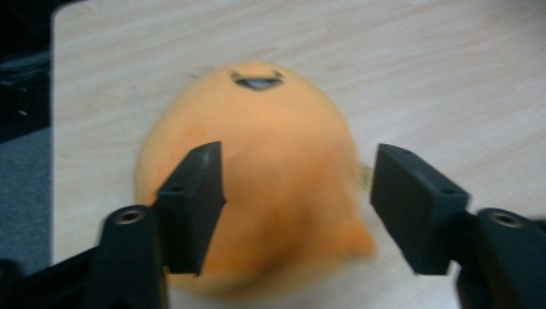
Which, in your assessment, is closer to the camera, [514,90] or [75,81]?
[514,90]

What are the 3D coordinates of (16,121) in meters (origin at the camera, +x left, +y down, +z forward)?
(1.031, -0.133, 1.113)

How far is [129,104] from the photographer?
0.915 ft

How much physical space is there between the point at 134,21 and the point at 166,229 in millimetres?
364

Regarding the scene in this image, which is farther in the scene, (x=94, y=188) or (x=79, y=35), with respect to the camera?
(x=79, y=35)

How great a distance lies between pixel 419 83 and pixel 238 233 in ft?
0.745

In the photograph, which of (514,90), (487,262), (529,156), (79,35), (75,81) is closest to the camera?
(487,262)

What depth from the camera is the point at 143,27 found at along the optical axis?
341mm

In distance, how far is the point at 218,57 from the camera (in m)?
0.306

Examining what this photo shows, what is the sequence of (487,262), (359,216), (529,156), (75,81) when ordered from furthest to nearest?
1. (75,81)
2. (529,156)
3. (359,216)
4. (487,262)

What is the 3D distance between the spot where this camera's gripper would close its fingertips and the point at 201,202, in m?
0.046

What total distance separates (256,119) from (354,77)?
147 millimetres

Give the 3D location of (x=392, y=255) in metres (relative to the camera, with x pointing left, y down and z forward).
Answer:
(-0.083, 0.070, 0.194)

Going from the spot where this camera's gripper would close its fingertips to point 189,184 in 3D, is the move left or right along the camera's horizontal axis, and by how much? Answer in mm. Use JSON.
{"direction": "left", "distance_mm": 32}

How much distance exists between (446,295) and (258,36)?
11.63 inches

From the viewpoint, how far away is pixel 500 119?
246 mm

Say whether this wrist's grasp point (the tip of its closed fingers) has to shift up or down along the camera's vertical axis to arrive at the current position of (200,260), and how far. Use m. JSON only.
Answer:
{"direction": "down", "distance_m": 0.022}

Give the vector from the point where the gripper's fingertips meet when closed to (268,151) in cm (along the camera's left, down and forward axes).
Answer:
(1.2, -1.0, 5.5)

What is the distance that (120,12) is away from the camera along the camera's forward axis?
360mm

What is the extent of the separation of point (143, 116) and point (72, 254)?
130 mm

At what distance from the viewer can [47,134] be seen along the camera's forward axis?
45.34 inches

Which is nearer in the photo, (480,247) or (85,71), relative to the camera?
(480,247)

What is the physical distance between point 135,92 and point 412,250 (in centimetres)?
29.0

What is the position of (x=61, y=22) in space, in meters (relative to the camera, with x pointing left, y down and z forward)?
(0.273, -0.170, 0.356)

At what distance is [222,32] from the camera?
326 mm

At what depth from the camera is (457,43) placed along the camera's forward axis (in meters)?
0.297

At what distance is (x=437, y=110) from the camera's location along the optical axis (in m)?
0.254
